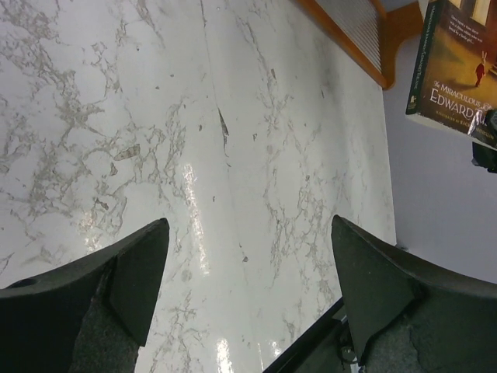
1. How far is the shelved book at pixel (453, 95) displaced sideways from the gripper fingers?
18.4 cm to the right
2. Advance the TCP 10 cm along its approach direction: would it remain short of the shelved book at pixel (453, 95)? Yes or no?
yes
